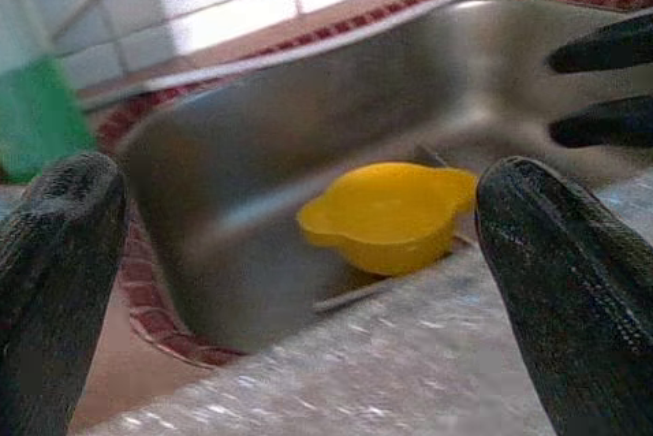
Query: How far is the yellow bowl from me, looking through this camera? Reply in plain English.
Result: That's 16.7 inches.
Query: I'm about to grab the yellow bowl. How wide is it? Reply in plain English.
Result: I'd estimate 4.5 inches.
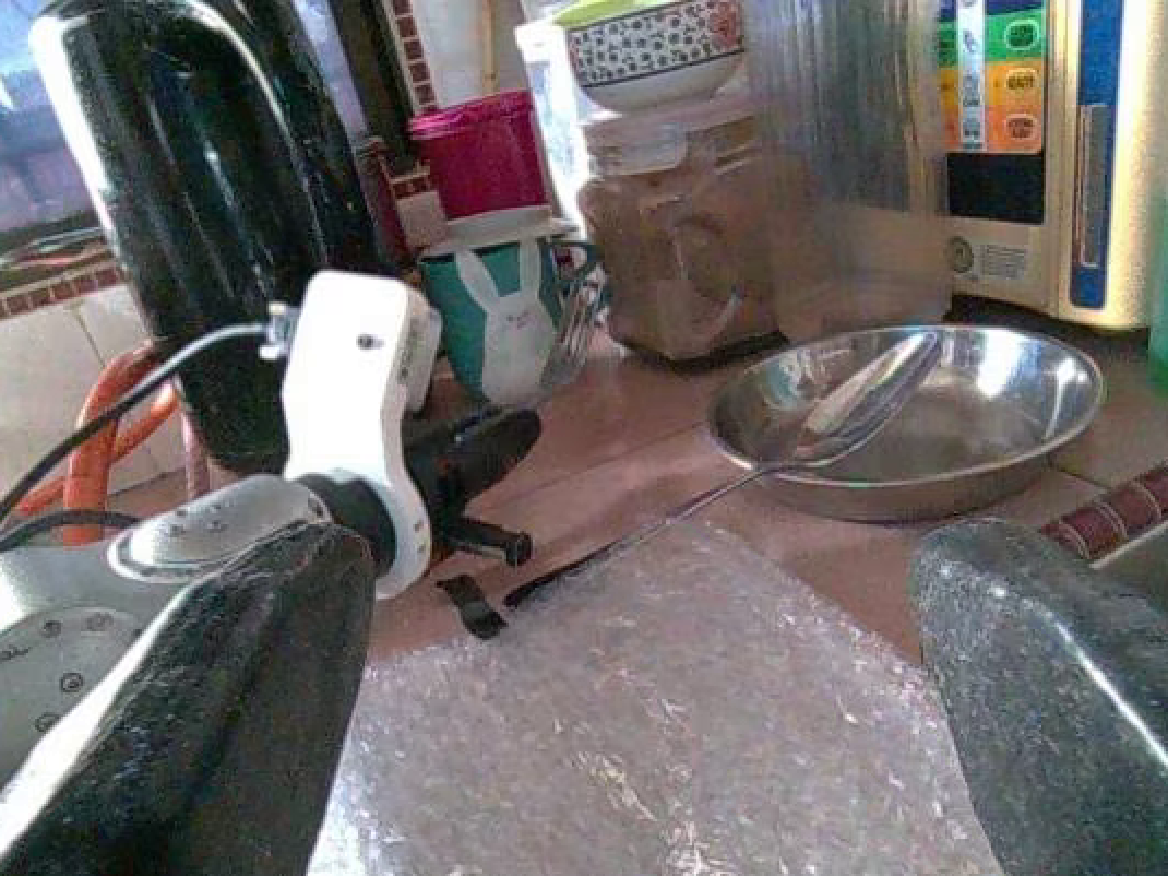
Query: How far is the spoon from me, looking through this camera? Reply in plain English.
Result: That's 13.2 inches.
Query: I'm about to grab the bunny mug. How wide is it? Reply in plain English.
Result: I'd estimate 3.4 inches.
